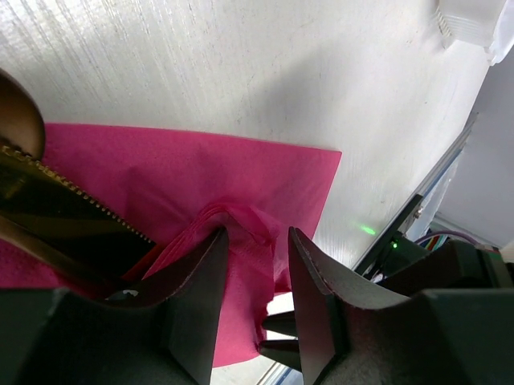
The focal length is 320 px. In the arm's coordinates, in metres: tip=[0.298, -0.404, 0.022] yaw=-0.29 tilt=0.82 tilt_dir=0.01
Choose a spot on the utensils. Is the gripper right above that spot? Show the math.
Utensils: pixel (56, 200)
Spot straight below the gripper: (244, 234)
Gap right in the picture ~ -0.063 m
Gap up in the picture ~ 0.055 m
Picture right, in the arm's axes = (cos(yaw), sin(yaw)) = (cos(-0.29), sin(-0.29)) = (0.958, -0.286)
Picture up, in the arm's axes = (-sin(yaw), cos(yaw)) = (0.286, 0.958)
Move = gap right * picture right + gap up * picture up = -0.063 * (0.958, -0.286) + 0.055 * (0.286, 0.958) = (-0.045, 0.071) m
Goal = tip + move = (0.298, -0.404) + (-0.045, 0.071) = (0.253, -0.333) m
Distance to move = sqrt((-0.045)**2 + 0.071**2) = 0.084 m
Lined up (within 0.02 m)? 0.084 >= 0.02, so no
